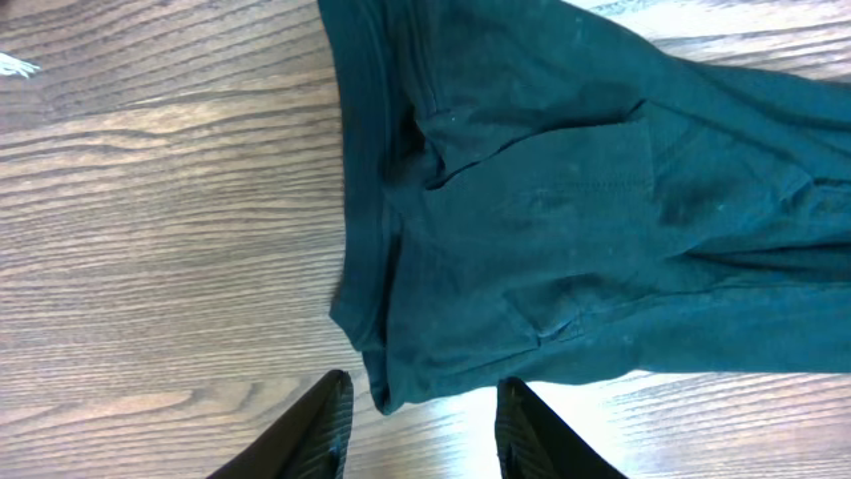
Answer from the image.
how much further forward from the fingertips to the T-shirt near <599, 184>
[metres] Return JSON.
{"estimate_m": 0.108}

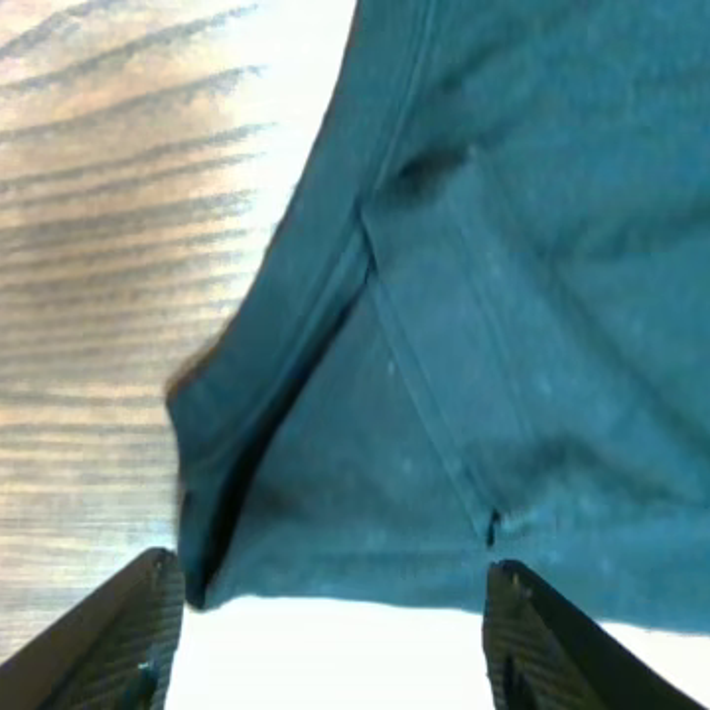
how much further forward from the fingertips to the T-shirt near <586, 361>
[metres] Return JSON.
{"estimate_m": 0.117}

